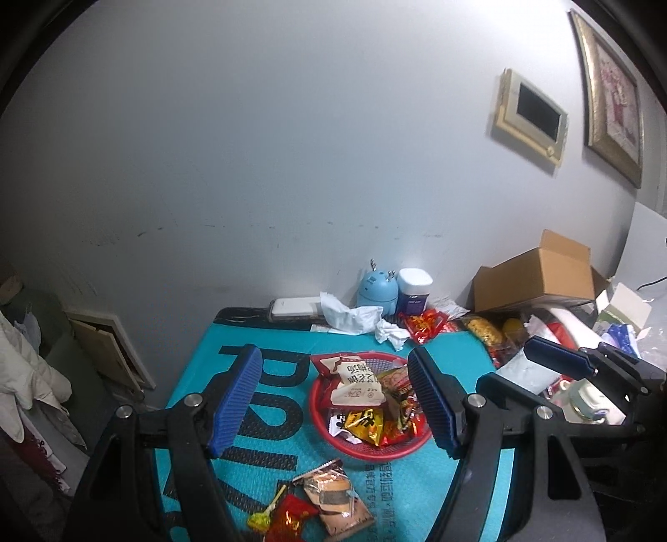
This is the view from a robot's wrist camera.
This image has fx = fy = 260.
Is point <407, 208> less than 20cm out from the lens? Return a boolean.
False
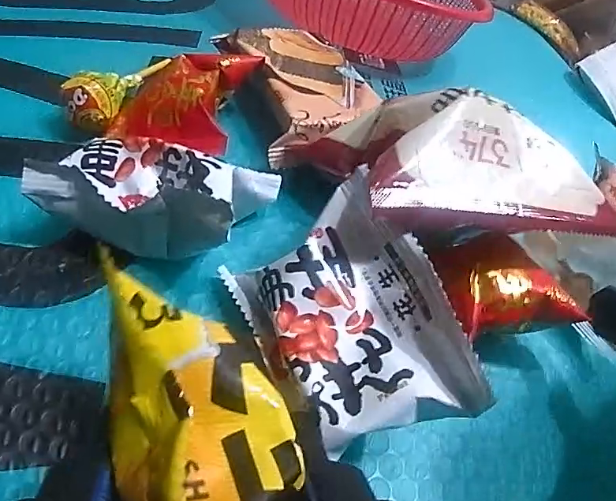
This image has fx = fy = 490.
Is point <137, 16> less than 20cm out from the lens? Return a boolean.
False
